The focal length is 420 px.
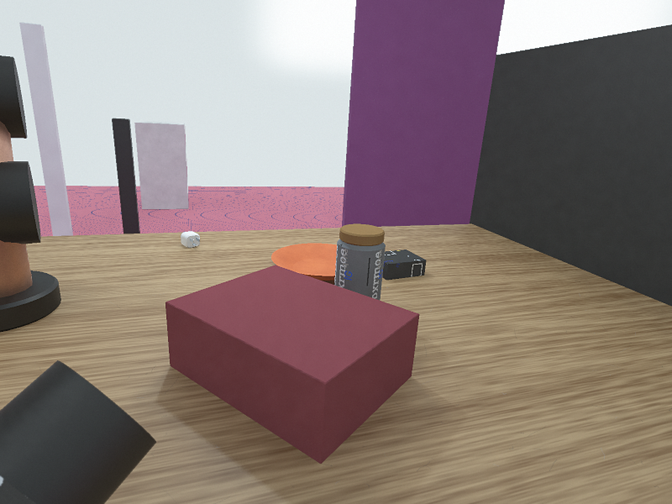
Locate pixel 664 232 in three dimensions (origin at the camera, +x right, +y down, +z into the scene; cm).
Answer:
(56.6, -3.4, 72.1)

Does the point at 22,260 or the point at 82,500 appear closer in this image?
the point at 82,500

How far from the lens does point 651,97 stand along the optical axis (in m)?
0.73

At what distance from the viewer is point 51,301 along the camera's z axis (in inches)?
22.19

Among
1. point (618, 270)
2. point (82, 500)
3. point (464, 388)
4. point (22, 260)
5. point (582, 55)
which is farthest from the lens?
point (582, 55)

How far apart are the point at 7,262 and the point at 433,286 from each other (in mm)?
625

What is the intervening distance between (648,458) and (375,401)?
247mm

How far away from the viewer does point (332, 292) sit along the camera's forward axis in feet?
1.61

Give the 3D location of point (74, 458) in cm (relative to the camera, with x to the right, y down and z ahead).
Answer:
(-10.2, 8.0, 16.3)

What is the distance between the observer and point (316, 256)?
2.763 feet

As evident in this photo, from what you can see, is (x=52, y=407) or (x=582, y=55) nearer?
(x=52, y=407)

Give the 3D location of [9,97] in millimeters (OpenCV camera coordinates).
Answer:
(-412, -195, 529)

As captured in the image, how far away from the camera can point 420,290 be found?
72.1 centimetres

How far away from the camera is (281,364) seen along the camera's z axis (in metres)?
0.35

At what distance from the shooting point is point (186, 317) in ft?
1.39

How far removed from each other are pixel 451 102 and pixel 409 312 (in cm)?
187.5

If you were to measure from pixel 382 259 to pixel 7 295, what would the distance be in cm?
48.2

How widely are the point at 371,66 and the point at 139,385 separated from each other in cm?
179.6

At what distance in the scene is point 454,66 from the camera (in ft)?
6.62

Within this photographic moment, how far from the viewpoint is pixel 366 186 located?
6.791 ft

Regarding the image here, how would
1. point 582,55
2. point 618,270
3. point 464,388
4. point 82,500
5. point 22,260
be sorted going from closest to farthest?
1. point 82,500
2. point 464,388
3. point 22,260
4. point 618,270
5. point 582,55

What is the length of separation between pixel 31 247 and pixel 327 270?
0.58 m

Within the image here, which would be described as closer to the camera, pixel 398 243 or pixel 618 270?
pixel 618 270
